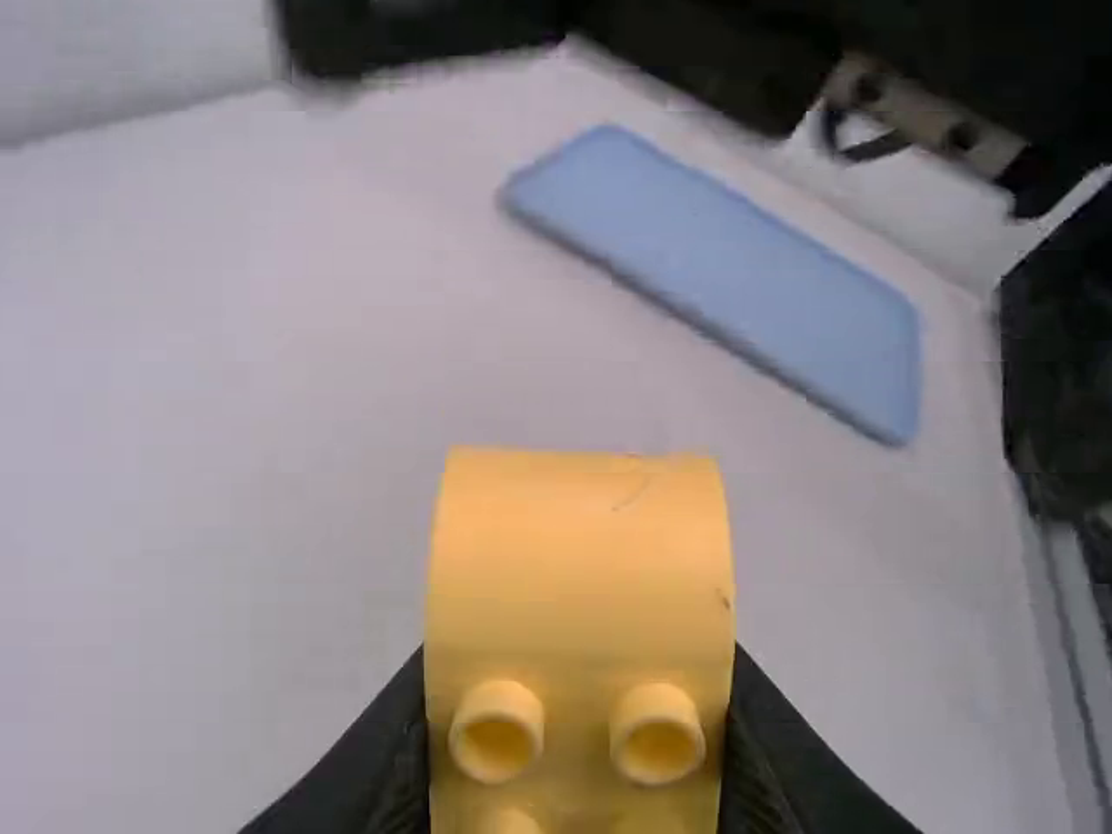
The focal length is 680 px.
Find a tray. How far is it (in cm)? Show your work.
Location: (713, 263)
Opposite edges: (546, 156), (920, 385)
Size in the image = sqrt((920 - 546)^2 + (385 - 156)^2) = 439 px
True size ≈ 40.7 cm
Depth = focal length * true size / size in the image = 680 * 40.7 / 439 = 63.0 cm
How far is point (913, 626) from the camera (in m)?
0.400
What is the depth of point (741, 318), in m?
0.565
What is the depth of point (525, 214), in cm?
56.1
